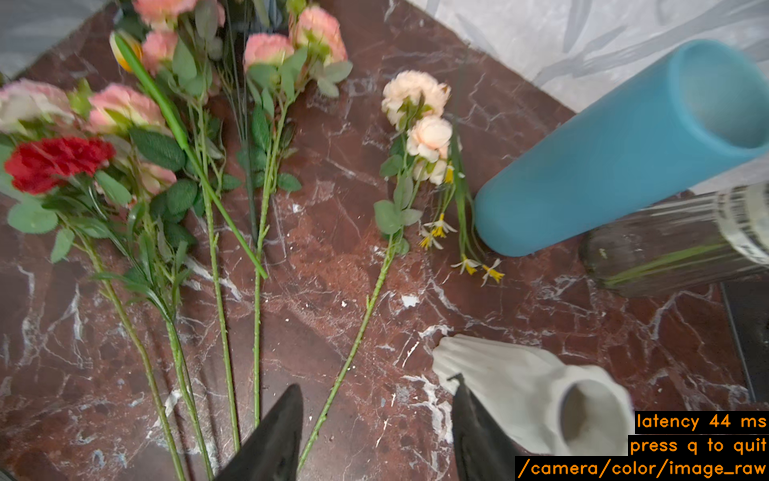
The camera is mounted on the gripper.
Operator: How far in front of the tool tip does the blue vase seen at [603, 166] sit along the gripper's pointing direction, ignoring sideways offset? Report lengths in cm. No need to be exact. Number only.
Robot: 13
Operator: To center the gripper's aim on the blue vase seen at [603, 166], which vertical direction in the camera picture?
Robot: up
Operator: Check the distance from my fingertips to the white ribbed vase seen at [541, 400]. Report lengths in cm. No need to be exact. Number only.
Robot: 11
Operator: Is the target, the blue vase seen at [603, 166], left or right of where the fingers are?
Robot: right
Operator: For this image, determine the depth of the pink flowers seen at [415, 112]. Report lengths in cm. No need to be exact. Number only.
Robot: 32
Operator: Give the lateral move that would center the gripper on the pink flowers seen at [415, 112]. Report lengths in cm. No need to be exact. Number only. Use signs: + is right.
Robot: +4
